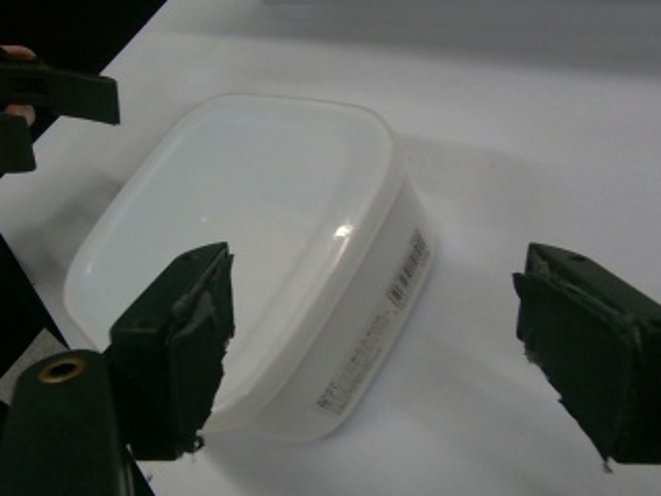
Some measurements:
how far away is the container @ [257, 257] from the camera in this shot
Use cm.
14.0 cm
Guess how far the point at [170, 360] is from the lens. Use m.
0.068 m
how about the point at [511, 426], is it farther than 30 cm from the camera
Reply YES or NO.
NO
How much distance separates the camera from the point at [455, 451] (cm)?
15.0 cm
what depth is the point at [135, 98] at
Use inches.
15.4 in
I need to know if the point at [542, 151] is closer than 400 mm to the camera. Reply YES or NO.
YES
